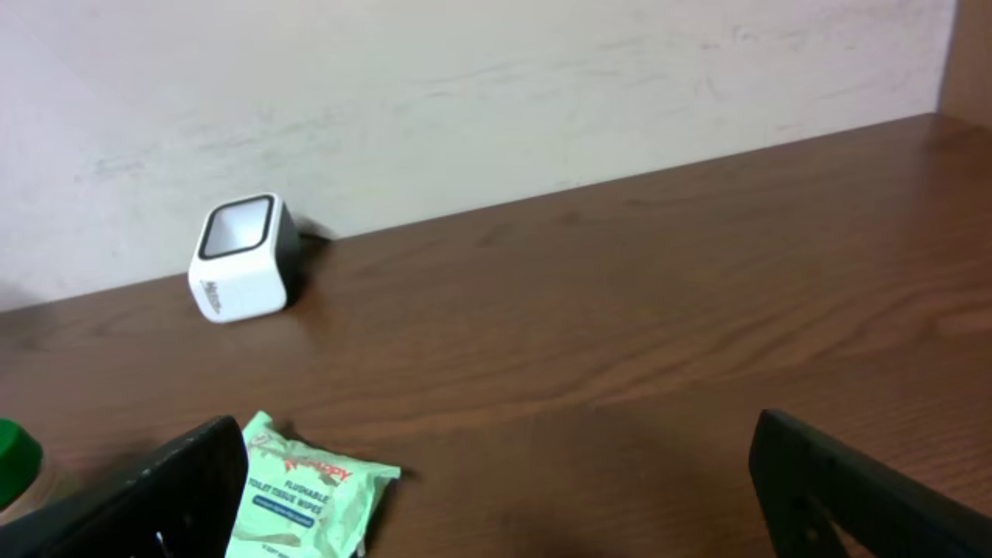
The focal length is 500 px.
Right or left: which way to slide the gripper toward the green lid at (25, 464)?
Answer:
left
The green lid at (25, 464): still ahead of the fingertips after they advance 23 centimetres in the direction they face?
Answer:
No
